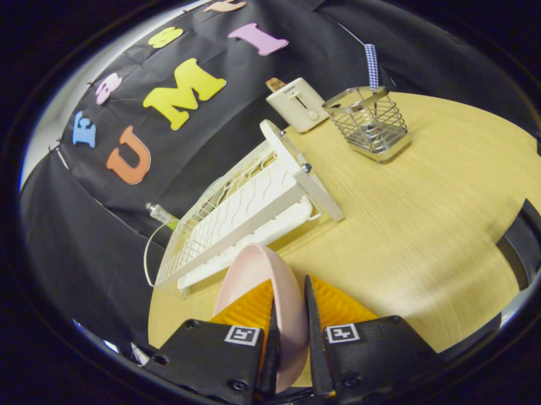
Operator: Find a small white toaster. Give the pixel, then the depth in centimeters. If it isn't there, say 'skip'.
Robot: x=297, y=104, 40.4 cm
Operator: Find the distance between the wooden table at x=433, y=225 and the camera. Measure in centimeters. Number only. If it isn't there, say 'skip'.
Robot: 11.4
